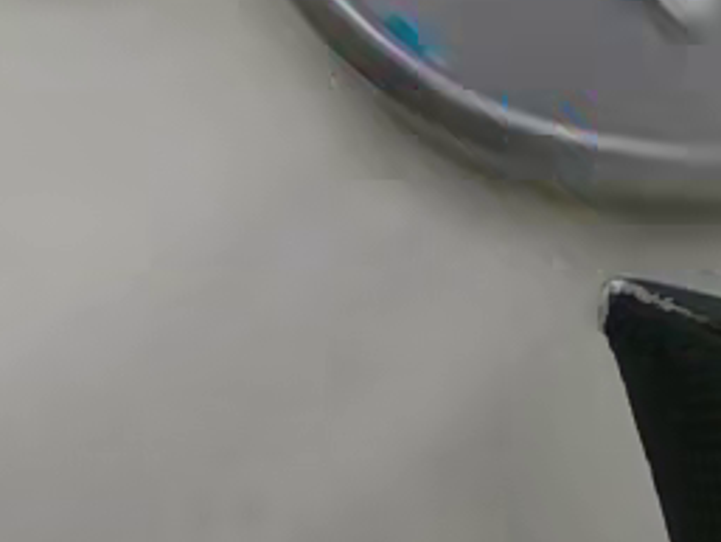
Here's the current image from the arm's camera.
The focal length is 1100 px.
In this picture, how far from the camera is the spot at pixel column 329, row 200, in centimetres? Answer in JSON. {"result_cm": 16.8}
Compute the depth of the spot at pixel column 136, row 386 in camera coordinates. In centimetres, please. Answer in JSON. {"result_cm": 15.6}
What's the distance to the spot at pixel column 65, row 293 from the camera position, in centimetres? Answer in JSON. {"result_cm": 16.2}
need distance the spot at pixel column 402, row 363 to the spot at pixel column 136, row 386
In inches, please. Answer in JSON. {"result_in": 1.5}
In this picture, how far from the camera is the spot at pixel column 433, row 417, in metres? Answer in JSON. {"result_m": 0.153}
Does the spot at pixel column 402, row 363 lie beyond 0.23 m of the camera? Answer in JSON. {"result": false}
